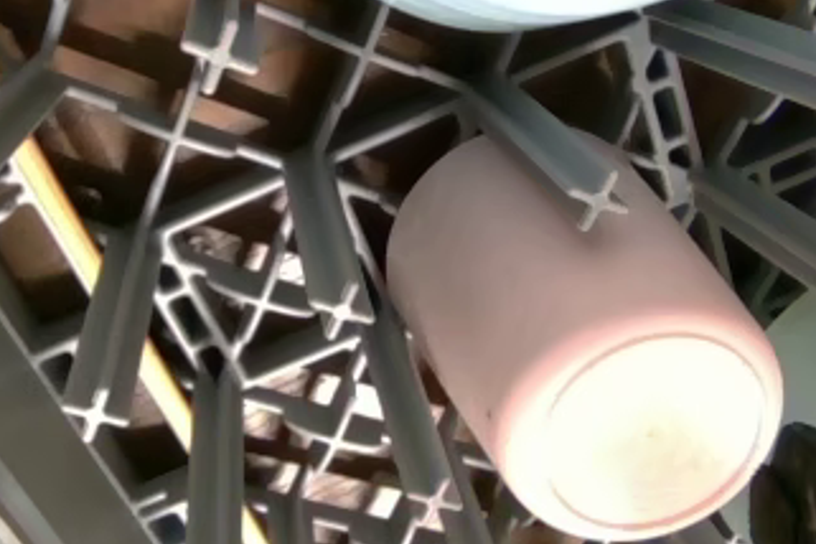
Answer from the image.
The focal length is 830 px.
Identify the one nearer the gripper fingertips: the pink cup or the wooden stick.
the pink cup
